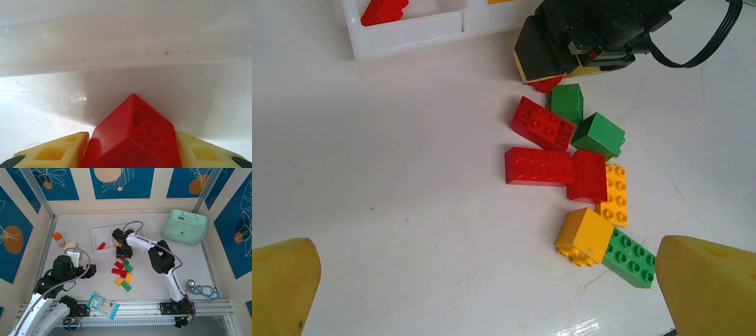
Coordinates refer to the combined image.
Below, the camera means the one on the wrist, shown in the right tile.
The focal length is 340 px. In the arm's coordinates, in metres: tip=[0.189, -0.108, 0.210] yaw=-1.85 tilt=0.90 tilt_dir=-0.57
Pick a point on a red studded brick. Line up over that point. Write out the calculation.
Red studded brick: at (543, 123)
Spot straight below the gripper: (401, 266)
Gap right in the picture ≈ 0.126 m
Gap up in the picture ≈ 0.132 m
Picture right, in the arm's axes = (cos(yaw), sin(yaw)) = (cos(-1.85), sin(-1.85)) = (-0.276, -0.961)
Picture up, in the arm's axes = (-sin(yaw), cos(yaw)) = (0.961, -0.276)
Move = gap right × picture right + gap up × picture up = 0.126 × (-0.276, -0.961) + 0.132 × (0.961, -0.276) = (0.092, -0.158) m
Goal = tip + move = (0.189, -0.108) + (0.092, -0.158) = (0.281, -0.266) m
Distance to move = √(0.092² + (-0.158)²) = 0.183 m
Lined up already (within 0.02 m)? 0.183 ≥ 0.02, so no
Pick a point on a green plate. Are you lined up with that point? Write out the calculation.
Green plate: at (629, 256)
Spot straight below the gripper: (401, 266)
Gap right in the picture ≈ 0.206 m
Gap up in the picture ≈ 0.007 m
Picture right, in the arm's axes = (cos(yaw), sin(yaw)) = (cos(-1.85), sin(-1.85)) = (-0.276, -0.961)
Picture up, in the arm's axes = (-sin(yaw), cos(yaw)) = (0.961, -0.276)
Move = gap right × picture right + gap up × picture up = 0.206 × (-0.276, -0.961) + 0.007 × (0.961, -0.276) = (-0.050, -0.200) m
Goal = tip + move = (0.189, -0.108) + (-0.050, -0.200) = (0.139, -0.308) m
Distance to move = √((-0.050)² + (-0.200)²) = 0.206 m
Lined up (within 0.02 m)? 0.206 ≥ 0.02, so no
